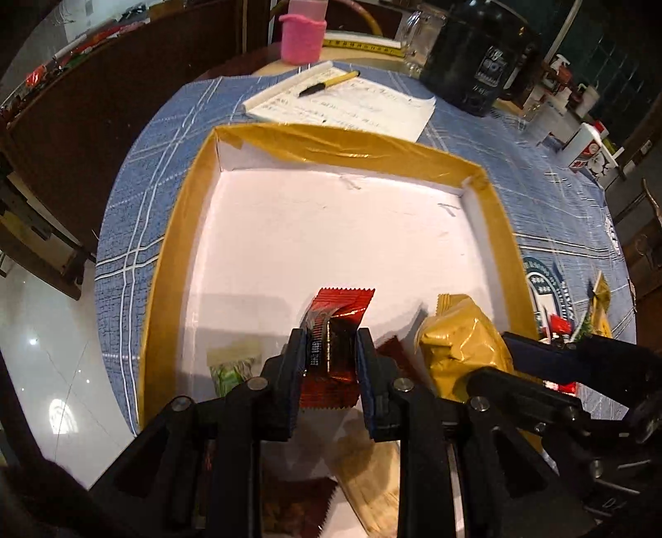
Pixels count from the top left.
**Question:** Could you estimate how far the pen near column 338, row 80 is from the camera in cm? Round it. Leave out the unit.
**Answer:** 26

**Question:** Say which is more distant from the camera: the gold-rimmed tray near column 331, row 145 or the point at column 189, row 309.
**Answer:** gold-rimmed tray near column 331, row 145

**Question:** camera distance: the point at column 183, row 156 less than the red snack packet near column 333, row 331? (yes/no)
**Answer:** No.

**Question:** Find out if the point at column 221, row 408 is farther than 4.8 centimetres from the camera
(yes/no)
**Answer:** Yes.

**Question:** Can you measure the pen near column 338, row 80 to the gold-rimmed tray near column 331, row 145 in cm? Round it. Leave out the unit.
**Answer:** 18

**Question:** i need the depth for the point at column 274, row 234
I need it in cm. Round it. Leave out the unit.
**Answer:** 16

